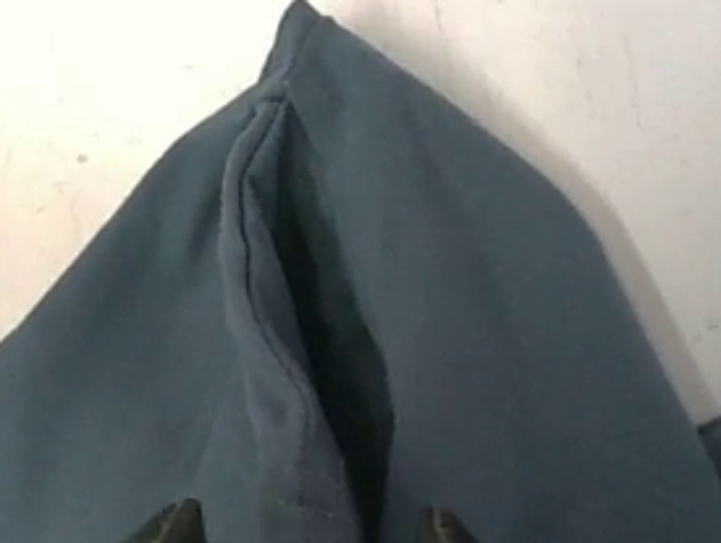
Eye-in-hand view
In three-dimensional space, how far apart are the surface at (205,190) and the surface at (279,428)? Roughly is fine. Reply in plain English.
The actual distance between the surface at (205,190) and the surface at (279,428) is close to 62 mm.

Report the depth difference of the surface at (205,190) with respect to the surface at (536,313). Roughly is fine. Reply in plain English.
Seen from the camera, the surface at (205,190) lies further off than the surface at (536,313) by about 41 mm.

How far does the surface at (279,428) lie from the point of view of this shot? Roughly is fine. Reply in plain English.
In this image, the depth of the surface at (279,428) is roughly 198 mm.

